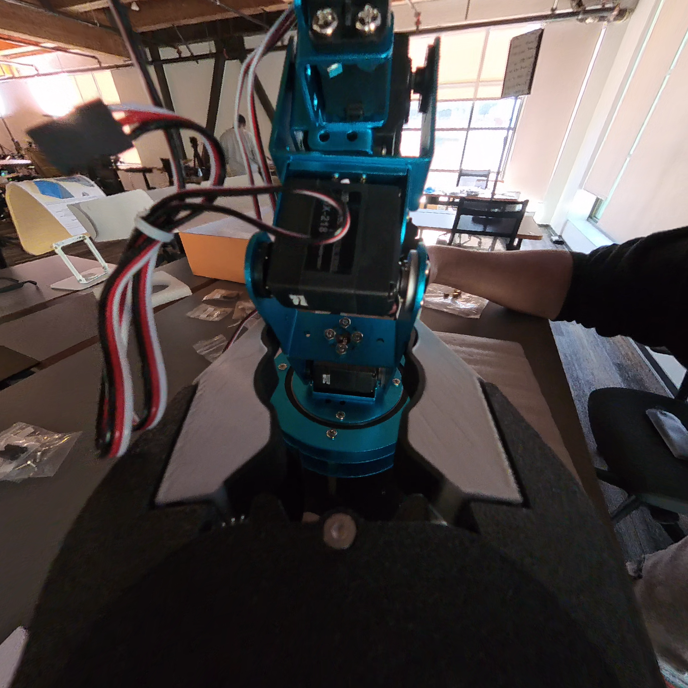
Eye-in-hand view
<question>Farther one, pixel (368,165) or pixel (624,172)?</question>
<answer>My answer is pixel (624,172).</answer>
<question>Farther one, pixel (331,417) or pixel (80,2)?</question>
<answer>My answer is pixel (80,2).</answer>
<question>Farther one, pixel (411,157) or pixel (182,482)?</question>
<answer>My answer is pixel (411,157).</answer>
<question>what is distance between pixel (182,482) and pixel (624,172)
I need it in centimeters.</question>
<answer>Estimated: 492.0 cm.</answer>
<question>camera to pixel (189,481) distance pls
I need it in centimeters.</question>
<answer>Looks like 6.3 cm.</answer>
